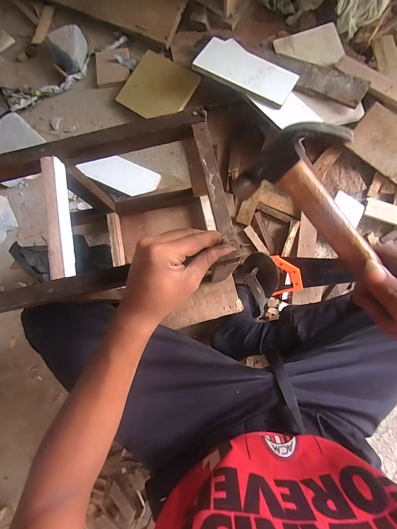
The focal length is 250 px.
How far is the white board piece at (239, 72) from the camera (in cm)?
72.7
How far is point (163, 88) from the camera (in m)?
0.798
